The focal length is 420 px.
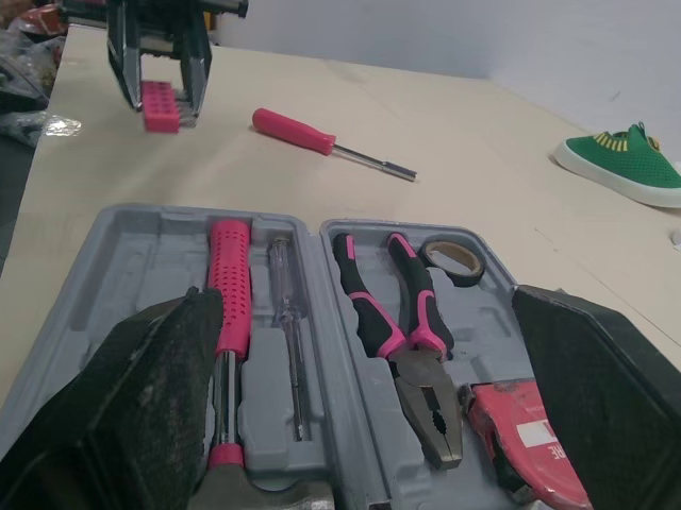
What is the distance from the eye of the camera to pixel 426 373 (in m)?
0.201

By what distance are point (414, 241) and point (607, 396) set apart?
9.29 inches

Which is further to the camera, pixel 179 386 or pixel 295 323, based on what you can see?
pixel 295 323

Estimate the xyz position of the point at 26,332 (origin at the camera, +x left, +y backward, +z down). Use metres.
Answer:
(0.145, -0.191, 0.037)

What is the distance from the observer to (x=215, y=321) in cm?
9.6

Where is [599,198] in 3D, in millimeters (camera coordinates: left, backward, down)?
(-309, -498, -66)

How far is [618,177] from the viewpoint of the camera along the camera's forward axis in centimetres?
52.0

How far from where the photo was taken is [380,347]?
20.8cm

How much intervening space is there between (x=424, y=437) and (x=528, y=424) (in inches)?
1.82

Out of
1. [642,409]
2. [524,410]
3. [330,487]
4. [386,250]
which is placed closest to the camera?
[642,409]

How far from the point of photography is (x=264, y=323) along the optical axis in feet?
0.698

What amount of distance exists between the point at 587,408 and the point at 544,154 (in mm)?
595

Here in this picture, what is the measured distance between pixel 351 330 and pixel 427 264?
0.316 ft

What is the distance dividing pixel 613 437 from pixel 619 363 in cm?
1.2

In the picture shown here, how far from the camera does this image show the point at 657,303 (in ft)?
1.081

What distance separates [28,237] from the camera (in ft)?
0.792

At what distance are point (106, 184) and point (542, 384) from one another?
0.311 m

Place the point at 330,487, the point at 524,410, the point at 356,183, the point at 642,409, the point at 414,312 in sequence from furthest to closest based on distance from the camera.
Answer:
the point at 356,183 → the point at 414,312 → the point at 524,410 → the point at 330,487 → the point at 642,409

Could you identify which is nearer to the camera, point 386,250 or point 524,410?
point 524,410

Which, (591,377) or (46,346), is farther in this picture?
(46,346)

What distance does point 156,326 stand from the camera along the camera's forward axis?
0.071 meters

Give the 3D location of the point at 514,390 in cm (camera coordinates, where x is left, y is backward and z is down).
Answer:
(-8.1, -19.5, 6.4)

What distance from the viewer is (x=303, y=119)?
484mm
